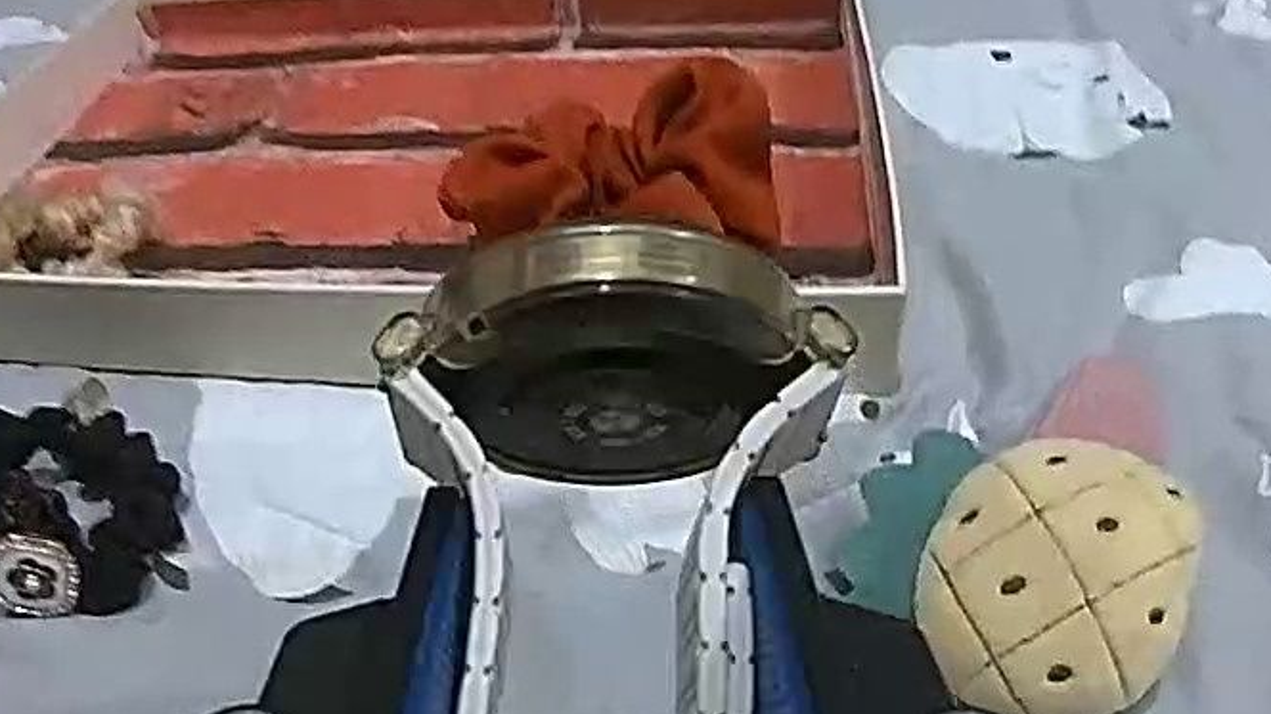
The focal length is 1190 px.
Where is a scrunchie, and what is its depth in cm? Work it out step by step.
Pixel: (690, 163)
Edges: (475, 143), (770, 156)
Span in the image = √((770 - 475)² + (156 - 143)²) = 295 px
True span ≈ 8.4 cm
Distance = focal length · true span / span in the image = 1190 · 8.4 / 295 = 33.9 cm
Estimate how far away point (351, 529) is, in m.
0.27
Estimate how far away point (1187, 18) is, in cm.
47.3
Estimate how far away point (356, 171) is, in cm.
41.9
